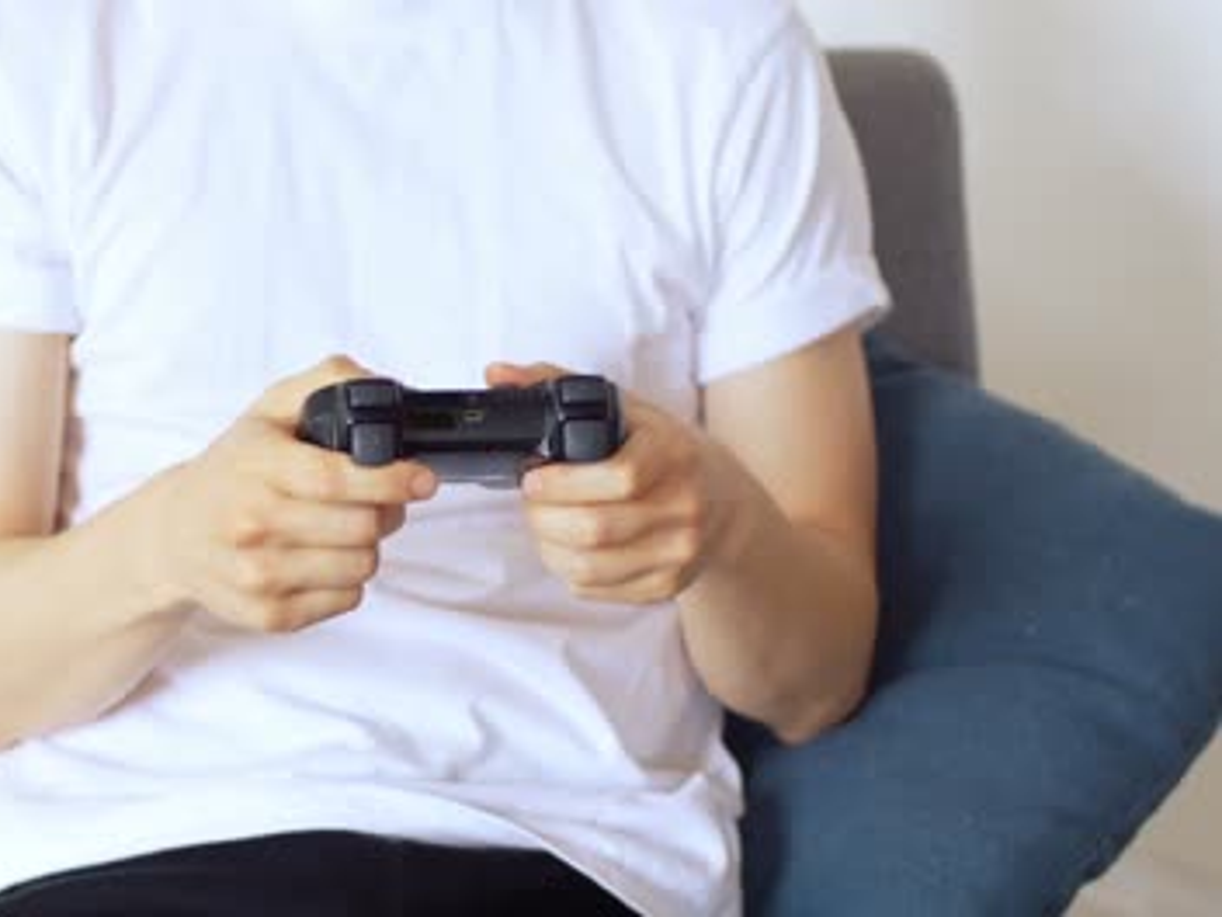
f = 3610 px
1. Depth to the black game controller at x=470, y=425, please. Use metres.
roughly 1.75 m
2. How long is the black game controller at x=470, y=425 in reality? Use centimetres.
roughly 16 cm
